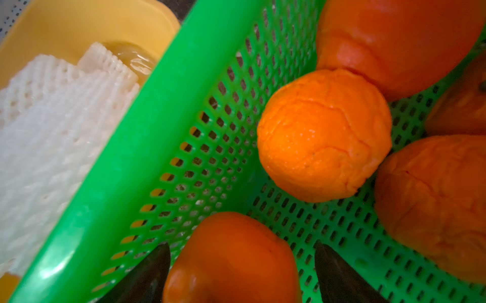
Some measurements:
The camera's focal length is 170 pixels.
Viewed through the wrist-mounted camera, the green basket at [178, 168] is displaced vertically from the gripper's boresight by 51 mm up.
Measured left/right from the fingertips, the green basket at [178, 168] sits 27 mm to the left.
